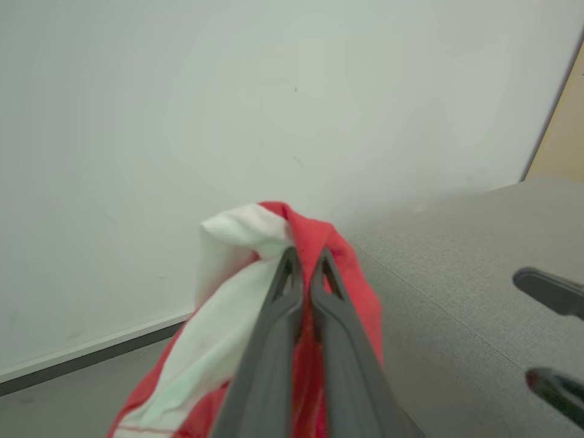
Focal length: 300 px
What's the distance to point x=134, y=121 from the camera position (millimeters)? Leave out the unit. 540
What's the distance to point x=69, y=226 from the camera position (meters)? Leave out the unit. 0.552
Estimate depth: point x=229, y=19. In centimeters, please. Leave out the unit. 55.0
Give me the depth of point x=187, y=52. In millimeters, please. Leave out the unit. 539
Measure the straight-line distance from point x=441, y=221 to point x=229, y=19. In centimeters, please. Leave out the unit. 59.5
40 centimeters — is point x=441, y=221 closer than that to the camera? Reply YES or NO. NO
